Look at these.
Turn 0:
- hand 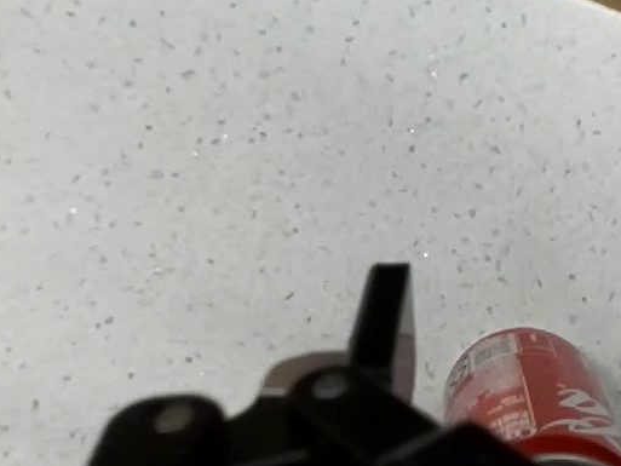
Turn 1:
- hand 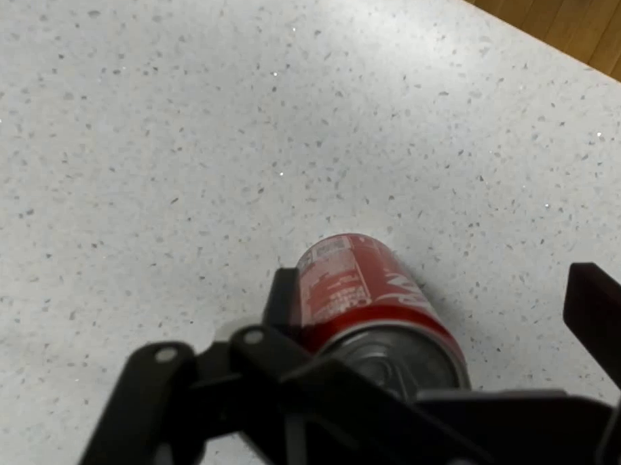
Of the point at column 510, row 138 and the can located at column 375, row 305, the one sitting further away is the point at column 510, row 138.
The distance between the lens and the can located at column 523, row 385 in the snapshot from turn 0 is 265mm.
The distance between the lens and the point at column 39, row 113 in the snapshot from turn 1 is 233mm.
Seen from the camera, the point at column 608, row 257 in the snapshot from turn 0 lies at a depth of 316mm.
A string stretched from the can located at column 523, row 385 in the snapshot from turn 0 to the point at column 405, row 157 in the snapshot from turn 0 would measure 97mm.
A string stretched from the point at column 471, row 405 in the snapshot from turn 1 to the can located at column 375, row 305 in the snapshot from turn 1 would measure 64mm.
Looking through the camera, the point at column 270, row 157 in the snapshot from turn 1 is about 240mm away.
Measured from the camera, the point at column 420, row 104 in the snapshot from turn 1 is 237mm away.
